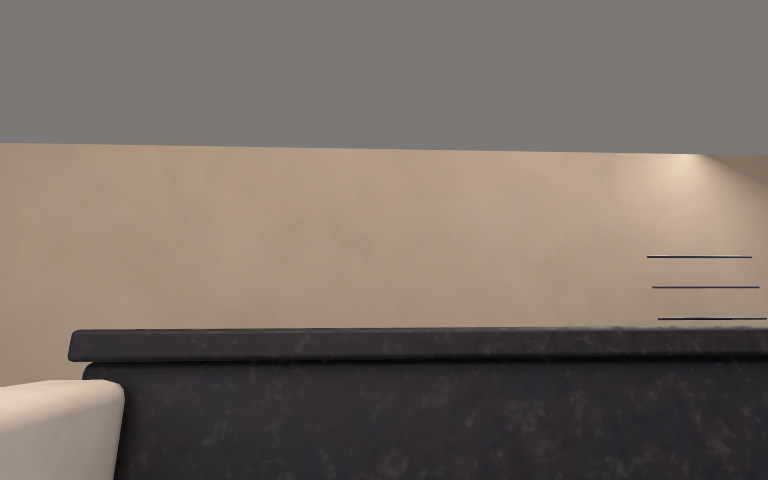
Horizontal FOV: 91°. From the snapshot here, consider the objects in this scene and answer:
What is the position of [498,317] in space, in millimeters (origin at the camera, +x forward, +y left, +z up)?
(1369, -415, -281)

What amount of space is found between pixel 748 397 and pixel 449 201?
1.037 metres

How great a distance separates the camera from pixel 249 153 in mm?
1476

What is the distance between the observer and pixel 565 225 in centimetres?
146.6

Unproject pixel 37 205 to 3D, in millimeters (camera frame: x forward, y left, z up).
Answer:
(1388, 1275, 127)

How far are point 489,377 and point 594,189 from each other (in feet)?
3.089

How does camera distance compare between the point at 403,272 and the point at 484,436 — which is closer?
the point at 484,436

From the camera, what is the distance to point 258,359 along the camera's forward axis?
96.3 cm

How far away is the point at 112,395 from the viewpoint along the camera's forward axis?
88.4cm

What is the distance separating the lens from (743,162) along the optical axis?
1570 mm

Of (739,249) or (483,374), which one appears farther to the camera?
(739,249)

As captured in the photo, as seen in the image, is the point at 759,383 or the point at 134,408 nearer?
the point at 134,408

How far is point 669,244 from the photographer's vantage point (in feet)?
4.815

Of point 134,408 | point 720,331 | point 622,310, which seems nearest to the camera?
point 134,408

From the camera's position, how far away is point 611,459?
97.6 cm

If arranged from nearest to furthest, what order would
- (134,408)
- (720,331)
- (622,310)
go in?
(134,408) < (720,331) < (622,310)

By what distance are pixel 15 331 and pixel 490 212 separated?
1726 mm

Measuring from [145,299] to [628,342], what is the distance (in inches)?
60.13

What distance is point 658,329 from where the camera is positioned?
40.33 inches

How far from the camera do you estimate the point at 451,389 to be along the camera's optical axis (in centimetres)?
99.9

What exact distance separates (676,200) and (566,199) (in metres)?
0.452

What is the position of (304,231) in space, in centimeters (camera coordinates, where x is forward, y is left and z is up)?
(141.1, 29.7, 3.2)

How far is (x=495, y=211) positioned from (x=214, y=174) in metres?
1.094
